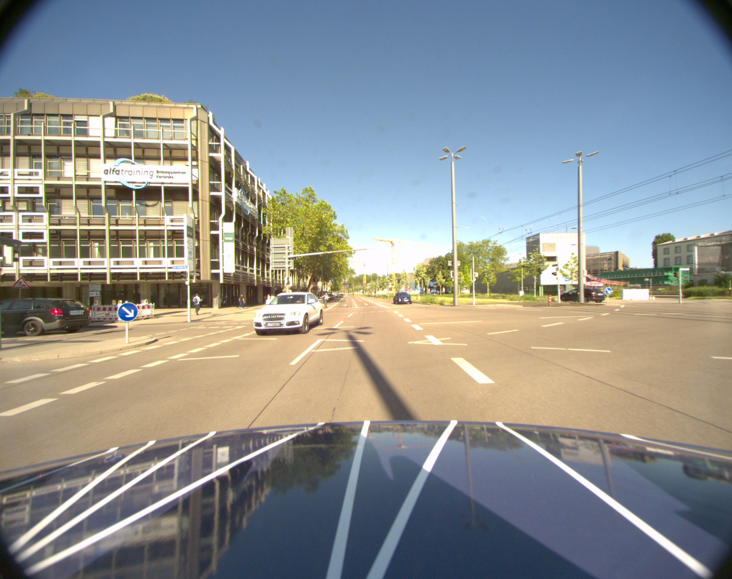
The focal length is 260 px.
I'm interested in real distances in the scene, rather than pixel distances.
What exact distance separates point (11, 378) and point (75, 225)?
2914 centimetres

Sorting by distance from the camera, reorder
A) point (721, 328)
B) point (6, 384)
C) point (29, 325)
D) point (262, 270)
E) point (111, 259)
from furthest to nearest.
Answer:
point (262, 270), point (111, 259), point (29, 325), point (721, 328), point (6, 384)

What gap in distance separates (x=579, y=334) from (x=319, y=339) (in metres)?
8.61

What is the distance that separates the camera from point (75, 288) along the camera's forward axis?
27.7 meters

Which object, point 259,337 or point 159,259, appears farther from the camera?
point 159,259

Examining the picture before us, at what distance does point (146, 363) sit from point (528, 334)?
1113 centimetres

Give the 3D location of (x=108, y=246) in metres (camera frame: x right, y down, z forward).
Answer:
(-24.01, -4.22, 23.82)

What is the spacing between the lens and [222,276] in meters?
26.4

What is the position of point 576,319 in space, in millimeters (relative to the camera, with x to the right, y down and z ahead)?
(9637, 1250, 11863)

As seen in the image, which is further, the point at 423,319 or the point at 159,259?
the point at 159,259

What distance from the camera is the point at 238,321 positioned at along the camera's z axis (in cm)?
1740

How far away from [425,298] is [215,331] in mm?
24987

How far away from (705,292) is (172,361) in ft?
201

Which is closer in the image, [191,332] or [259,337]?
[259,337]

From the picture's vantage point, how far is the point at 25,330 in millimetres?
11276

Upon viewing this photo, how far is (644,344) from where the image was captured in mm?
6777

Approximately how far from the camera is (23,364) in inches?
250

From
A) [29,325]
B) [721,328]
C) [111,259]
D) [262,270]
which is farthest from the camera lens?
[262,270]

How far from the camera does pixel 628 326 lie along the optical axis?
9602mm

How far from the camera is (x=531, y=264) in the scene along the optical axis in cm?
2979

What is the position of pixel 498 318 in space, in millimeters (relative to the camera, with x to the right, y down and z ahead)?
(6757, 1338, 13271)

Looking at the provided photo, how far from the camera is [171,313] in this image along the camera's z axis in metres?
23.5

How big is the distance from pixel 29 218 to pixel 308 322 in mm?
36684
